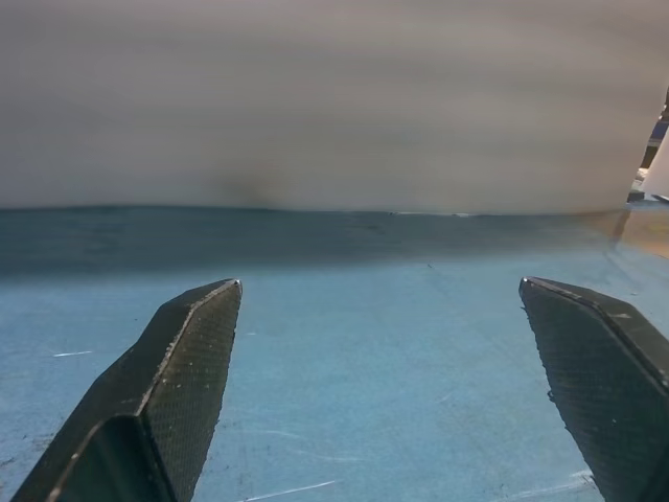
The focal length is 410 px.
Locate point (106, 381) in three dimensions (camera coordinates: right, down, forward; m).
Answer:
(-0.037, 0.020, 0.065)

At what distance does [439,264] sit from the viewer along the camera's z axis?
49.3 cm

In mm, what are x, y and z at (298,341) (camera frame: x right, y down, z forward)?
(-30, 64, 316)

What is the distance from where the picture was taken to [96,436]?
5.7 cm

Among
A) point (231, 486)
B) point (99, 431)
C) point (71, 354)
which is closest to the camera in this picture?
point (99, 431)

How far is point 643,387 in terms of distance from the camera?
6.4 cm

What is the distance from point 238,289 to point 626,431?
0.086 meters

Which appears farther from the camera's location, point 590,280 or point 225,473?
point 590,280

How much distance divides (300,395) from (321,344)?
0.061 m

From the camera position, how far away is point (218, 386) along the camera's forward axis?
9.1cm

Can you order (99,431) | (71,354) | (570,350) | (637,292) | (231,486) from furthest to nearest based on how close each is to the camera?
(637,292), (71,354), (231,486), (570,350), (99,431)

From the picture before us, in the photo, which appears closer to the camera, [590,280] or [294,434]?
[294,434]

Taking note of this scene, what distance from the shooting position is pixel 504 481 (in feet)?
0.704

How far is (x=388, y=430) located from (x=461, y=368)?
0.093m

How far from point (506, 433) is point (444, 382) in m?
0.052

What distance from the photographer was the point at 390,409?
10.13 inches

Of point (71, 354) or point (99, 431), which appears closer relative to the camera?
point (99, 431)

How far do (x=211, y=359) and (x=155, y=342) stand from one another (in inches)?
0.68

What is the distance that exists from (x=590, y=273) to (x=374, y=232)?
0.273 m

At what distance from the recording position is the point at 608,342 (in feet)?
0.236

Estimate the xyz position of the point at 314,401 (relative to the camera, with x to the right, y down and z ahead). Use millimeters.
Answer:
(-14, 90, 257)

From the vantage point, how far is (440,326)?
360 mm

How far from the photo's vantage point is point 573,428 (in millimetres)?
85
